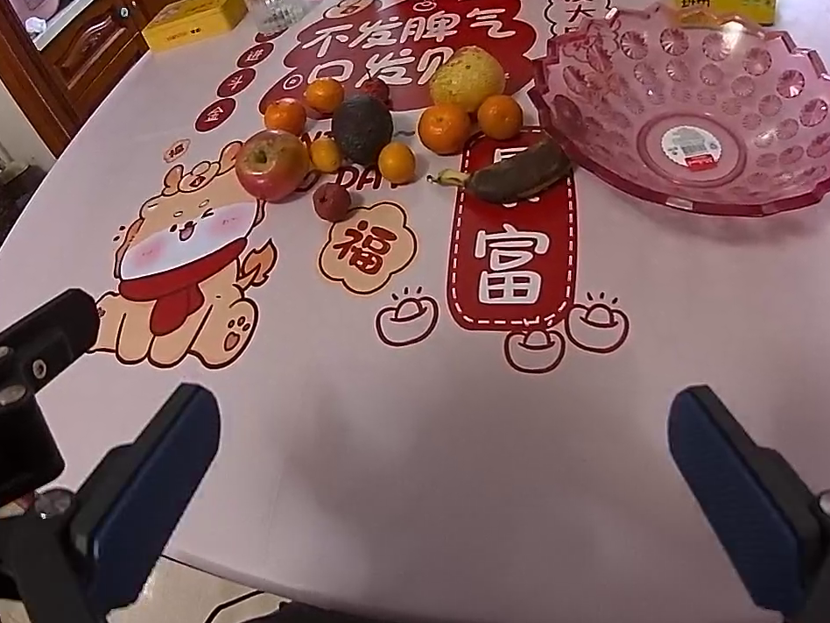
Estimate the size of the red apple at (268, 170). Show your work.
Physical span ~ 6.5 cm
Edges: (253, 196), (290, 133)
Span in pixels = sqrt((290 - 253)**2 + (196 - 133)**2) = 73 px
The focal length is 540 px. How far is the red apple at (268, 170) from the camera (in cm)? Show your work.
Depth = focal length * physical span / span in pixels = 540 * 6.5 / 73 = 48.1 cm
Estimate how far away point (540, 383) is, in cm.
32.5
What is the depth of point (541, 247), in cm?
39.2
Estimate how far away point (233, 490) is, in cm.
31.1
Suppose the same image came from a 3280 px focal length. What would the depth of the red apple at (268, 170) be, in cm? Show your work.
Depth = focal length * physical span / span in pixels = 3280 * 6.5 / 73 = 292.1 cm
